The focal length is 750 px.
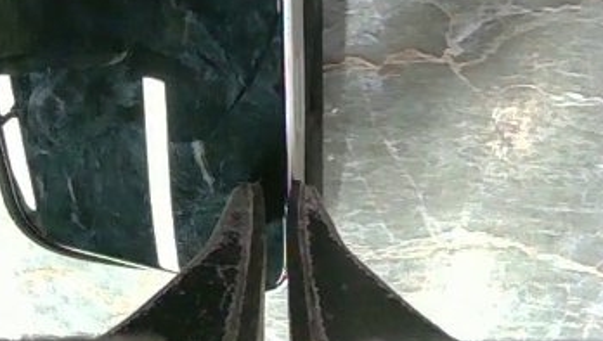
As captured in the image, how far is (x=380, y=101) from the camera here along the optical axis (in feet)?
0.51

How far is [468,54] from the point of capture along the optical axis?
0.15 m

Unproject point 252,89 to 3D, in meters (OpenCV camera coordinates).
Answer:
(-0.010, -0.016, 0.144)

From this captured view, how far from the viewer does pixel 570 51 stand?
0.464 ft

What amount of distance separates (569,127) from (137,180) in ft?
0.30

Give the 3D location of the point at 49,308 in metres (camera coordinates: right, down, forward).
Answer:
(-0.071, 0.039, 0.211)

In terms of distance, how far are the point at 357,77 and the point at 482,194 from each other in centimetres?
3.8

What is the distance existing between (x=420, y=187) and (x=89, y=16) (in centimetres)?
7.9

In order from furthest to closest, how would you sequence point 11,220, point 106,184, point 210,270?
1. point 11,220
2. point 106,184
3. point 210,270

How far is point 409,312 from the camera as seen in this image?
0.09 m

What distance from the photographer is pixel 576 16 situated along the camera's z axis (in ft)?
0.45

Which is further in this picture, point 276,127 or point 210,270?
point 276,127

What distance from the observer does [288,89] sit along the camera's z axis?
14.3cm

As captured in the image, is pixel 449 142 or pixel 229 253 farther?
pixel 449 142

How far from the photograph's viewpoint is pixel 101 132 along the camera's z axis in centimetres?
15.8

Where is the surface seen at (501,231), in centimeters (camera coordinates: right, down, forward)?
(4.4, 1.3, 16.7)

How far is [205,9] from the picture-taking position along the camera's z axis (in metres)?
0.14

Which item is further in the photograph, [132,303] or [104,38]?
[132,303]

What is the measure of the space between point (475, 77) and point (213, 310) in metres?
0.08

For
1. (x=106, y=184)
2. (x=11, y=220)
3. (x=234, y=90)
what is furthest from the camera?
(x=11, y=220)

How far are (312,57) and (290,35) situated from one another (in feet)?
0.05

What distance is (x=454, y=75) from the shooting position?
149 mm

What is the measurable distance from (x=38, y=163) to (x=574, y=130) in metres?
0.12
